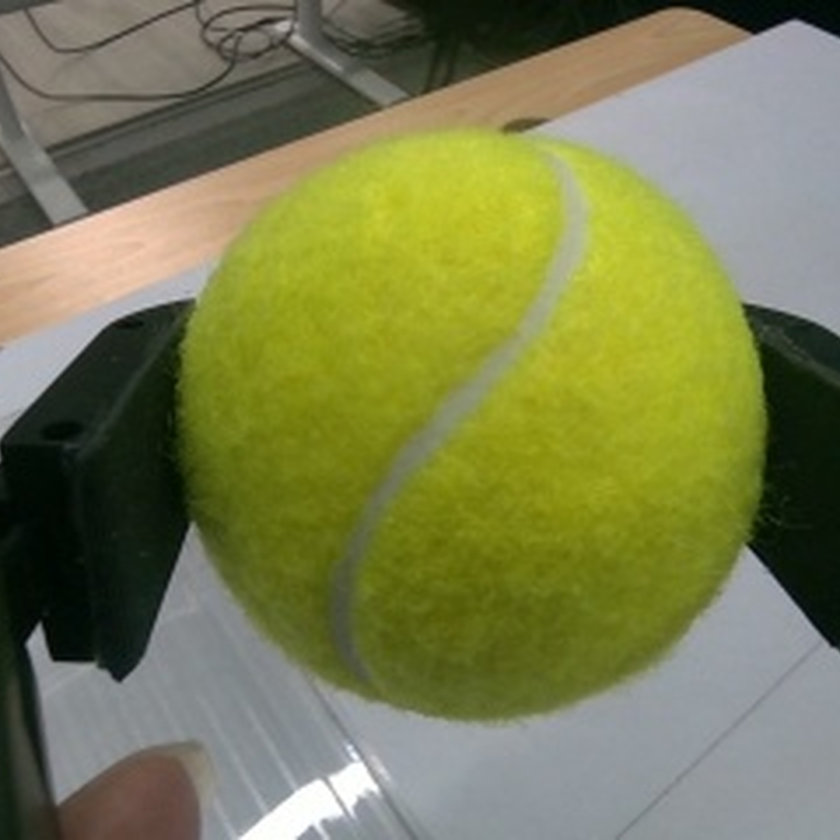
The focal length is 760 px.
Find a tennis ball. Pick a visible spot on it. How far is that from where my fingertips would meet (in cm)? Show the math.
Where the fingertips would meet: pixel (439, 387), depth ≈ 10.8 cm
Tennis ball: pixel (474, 418), depth ≈ 7.3 cm
Forward = object depth − fingertip depth = 7.3 − 10.8 = -3.5 cm
Right of the fingertips ≈ 0.2 cm
Down from the fingertips ≈ 0.4 cm
Distance = √(forward² + right² + down²) = √((-3.5)² + 0.2² + 0.4²) = 3.5 cm
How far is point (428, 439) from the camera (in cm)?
7.4
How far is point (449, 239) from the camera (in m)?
0.08
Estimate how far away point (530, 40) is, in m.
1.88
